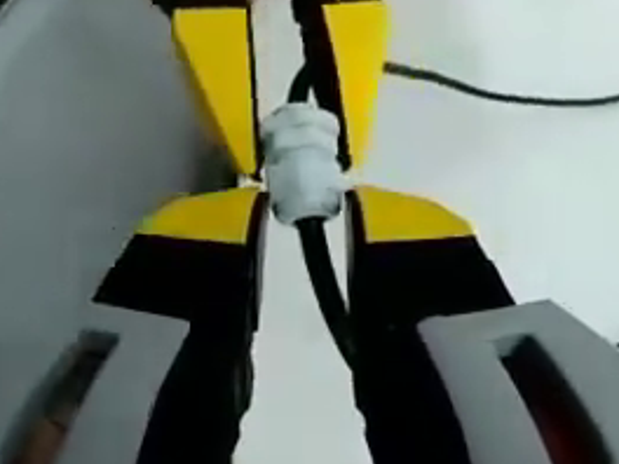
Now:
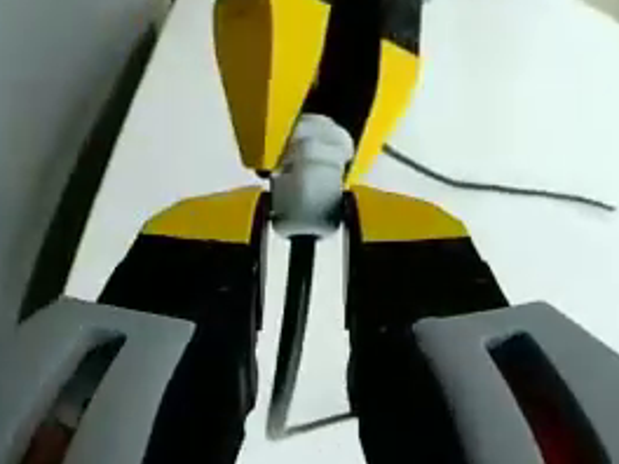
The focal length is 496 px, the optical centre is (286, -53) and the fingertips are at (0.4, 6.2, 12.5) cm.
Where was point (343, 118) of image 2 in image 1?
[326, 93]
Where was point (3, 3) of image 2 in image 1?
[70, 121]
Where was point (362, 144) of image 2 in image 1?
[347, 114]
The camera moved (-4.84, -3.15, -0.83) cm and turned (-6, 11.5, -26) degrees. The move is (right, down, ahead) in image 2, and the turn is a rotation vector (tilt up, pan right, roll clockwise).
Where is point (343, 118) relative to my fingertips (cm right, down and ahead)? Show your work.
Same point in image 1: (326, 93)
Lens distortion: small
With the camera's turn undone = (326, 93) rotated by (6, -11.5, 26) degrees = (173, 22)
Disparity in x = 173 − 343 = -170 px
Pixels from centre = 173 − 286 = -113 px
Depth = (focal length × move right − pixels from centre × move ahead) ÷ disparity = (496 × (-4.84) − (-113) × (-0.83)) ÷ (-170) = (-2400.64 − 93.79) ÷ (-170) = -2494.43 ÷ (-170) = 14.7 cm
Right of the camera ≈ 1.7 cm
Down from the camera ≈ 5.3 cm
Offset = (right, down, depth) − fingertips = (1.7, 5.3, 14.7) − (0.4, 6.2, 12.5) = (1.3, -0.9, 2.2) cm
Between the fingers? no
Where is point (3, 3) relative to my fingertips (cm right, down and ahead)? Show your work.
Same point in image 1: (70, 121)
Lens distortion: large, but it has little effect on this depth
With the camera's turn undone = (70, 121) rotated by (6, -11.5, 26) degrees = (-104, -62)
Disparity in x = -104 − 3 = -107 px
Pixels from centre = -104 − 286 = -390 px
Depth = (focal length × move right − pixels from centre × move ahead) ÷ disparity = (496 × (-4.84) − (-390) × (-0.83)) ÷ (-107) = (-2400.64 − 323.7) ÷ (-107) = -2724.34 ÷ (-107) = 25.5 cm
Right of the camera ≈ -16.6 cm
Down from the camera ≈ 3.2 cm
Offset = (right, down, depth) − fingertips = (-16.6, 3.2, 25.5) − (0.4, 6.2, 12.5) = (-17.0, -3.0, 13.0) cm
Between the fingers? no
